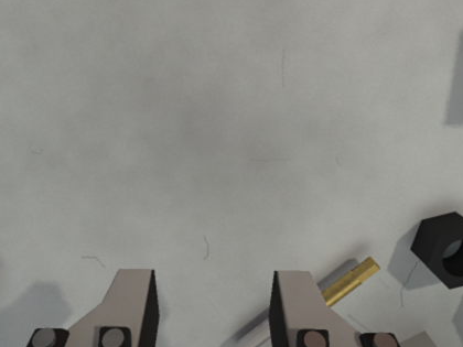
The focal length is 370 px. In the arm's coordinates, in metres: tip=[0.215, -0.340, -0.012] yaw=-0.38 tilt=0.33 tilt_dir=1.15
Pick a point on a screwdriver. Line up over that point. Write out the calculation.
Screwdriver: at (258, 340)
Spot straight below the gripper: (212, 207)
Error right in the image ≈ 0.020 m
Error up in the image ≈ -0.056 m
Image right, in the arm's axes = (cos(yaw), sin(yaw)) = (cos(-0.38), sin(-0.38)) = (0.929, -0.371)
Image up, in the arm's axes = (-sin(yaw), cos(yaw)) = (0.371, 0.929)
Move = error right × image right + error up × image up = 0.020 × (0.929, -0.371) + (-0.056) × (0.371, 0.929) = (-0.002, -0.059) m
Target = tip + move = (0.215, -0.340) + (-0.002, -0.059) = (0.213, -0.399) m
Distance to move = √((-0.002)² + (-0.059)²) = 0.059 m
Already lined up (within 0.02 m)? 0.059 ≥ 0.02, so no
